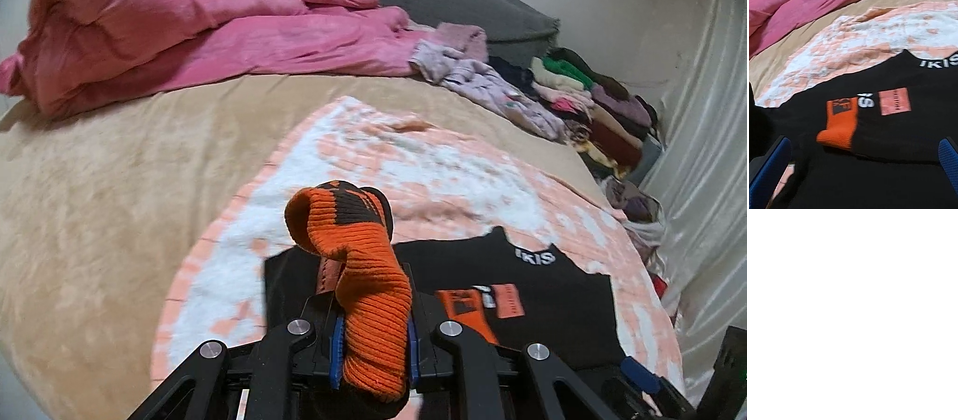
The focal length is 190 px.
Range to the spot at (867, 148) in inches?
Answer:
9.0 inches
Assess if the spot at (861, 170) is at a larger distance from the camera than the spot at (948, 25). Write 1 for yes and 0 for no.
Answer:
0
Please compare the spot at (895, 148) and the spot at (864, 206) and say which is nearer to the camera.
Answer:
the spot at (864, 206)
